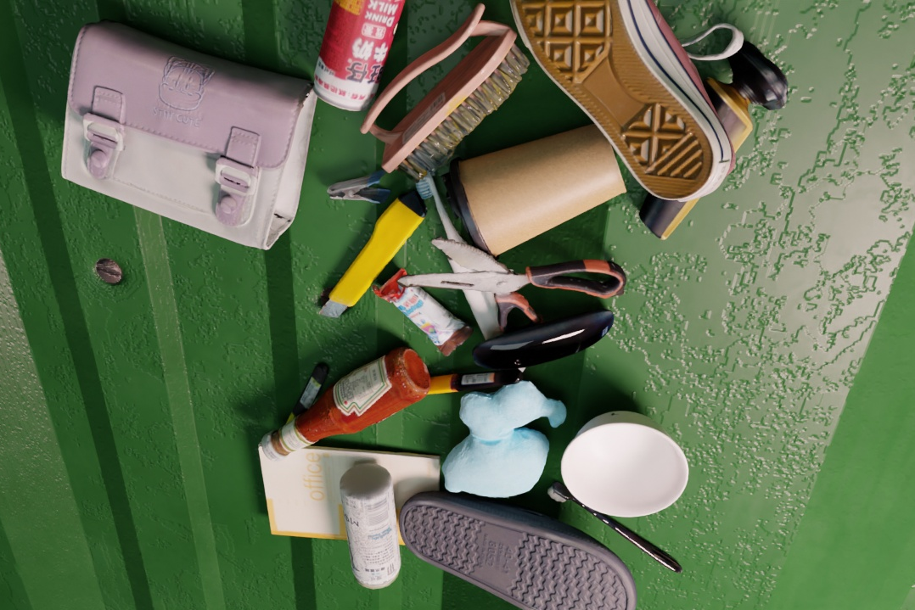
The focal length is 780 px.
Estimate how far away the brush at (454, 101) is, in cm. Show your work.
Edges: (381, 163), (516, 34)
True size across the line of sight: about 15.0 cm
Size in pixels = sqrt((516 - 381)^2 + (163 - 34)^2) = 187 px
Distance = focal length * true size / size in pixels = 780 * 15.0 / 187 = 62.6 cm
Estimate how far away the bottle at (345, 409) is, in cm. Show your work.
Edges: (262, 449), (425, 365)
True size across the line of sight: about 19.3 cm
Size in pixels = sqrt((425 - 262)^2 + (449 - 365)^2) = 183 px
Distance = focal length * true size / size in pixels = 780 * 19.3 / 183 = 82.3 cm
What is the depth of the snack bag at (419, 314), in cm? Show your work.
Edges: (388, 279), (461, 344)
True size across the line of sight: about 9.5 cm
Size in pixels = sqrt((461 - 388)^2 + (344 - 279)^2) = 98 px
Distance = focal length * true size / size in pixels = 780 * 9.5 / 98 = 75.6 cm
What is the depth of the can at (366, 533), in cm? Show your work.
Edges: (362, 462), (380, 588)
True size across the line of sight: about 14.4 cm
Size in pixels = sqrt((380 - 362)^2 + (588 - 462)^2) = 127 px
Distance = focal length * true size / size in pixels = 780 * 14.4 / 127 = 88.4 cm
